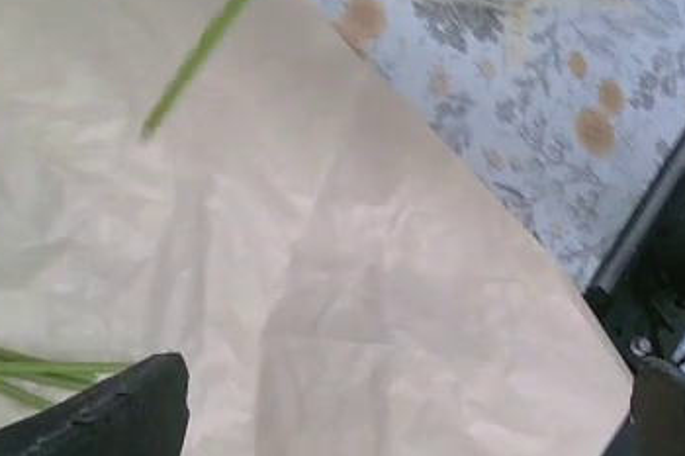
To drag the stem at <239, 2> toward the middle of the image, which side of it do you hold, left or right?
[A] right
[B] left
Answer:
[A] right
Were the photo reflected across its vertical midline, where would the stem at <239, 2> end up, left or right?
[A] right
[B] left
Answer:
[A] right
